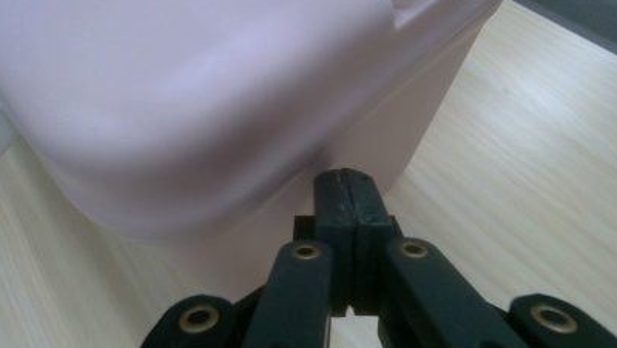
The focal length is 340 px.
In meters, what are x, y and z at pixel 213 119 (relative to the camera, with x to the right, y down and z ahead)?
(-0.018, -0.010, 0.064)

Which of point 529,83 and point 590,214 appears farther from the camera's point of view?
point 529,83

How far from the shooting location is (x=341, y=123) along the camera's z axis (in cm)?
8.8

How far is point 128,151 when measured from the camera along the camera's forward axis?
0.199ft

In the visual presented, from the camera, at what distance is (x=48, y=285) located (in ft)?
0.613

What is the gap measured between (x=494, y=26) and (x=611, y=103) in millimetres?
113

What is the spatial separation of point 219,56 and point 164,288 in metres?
0.159

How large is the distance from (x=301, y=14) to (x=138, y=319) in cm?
17.8

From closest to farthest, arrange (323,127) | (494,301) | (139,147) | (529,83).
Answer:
(139,147)
(323,127)
(494,301)
(529,83)

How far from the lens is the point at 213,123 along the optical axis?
64 millimetres

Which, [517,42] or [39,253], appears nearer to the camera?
[39,253]

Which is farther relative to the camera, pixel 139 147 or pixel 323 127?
pixel 323 127

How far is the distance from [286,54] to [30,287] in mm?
210

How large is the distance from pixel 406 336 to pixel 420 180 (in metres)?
0.169

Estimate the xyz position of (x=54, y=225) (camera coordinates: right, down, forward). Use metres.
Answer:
(-0.156, 0.032, 0.205)

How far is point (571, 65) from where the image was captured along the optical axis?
10.94 inches

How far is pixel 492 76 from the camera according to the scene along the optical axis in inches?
10.70

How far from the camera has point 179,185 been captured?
66 millimetres

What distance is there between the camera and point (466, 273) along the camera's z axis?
19.0cm

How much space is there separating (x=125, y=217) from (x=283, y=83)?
43 millimetres

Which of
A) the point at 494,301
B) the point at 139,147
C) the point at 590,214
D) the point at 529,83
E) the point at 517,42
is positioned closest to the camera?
the point at 139,147

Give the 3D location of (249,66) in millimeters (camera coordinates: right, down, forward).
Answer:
(-12, -22, 69)

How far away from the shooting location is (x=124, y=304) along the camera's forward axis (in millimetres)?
182
